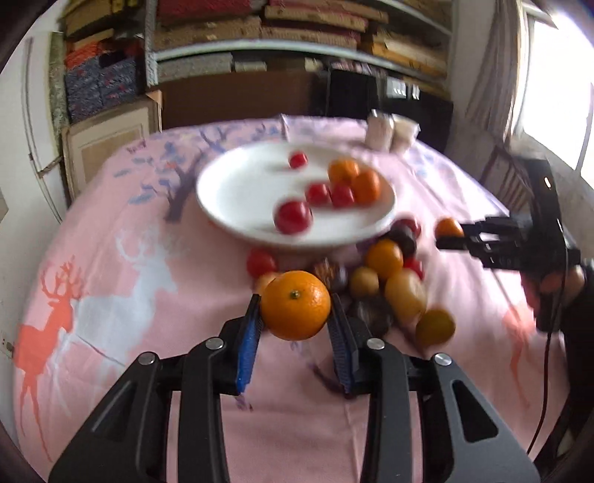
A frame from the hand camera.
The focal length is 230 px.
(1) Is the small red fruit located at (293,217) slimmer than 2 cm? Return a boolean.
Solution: False
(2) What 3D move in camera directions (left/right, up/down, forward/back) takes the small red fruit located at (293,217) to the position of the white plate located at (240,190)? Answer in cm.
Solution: Left 7.2 cm / up 4.8 cm / forward 8.3 cm.
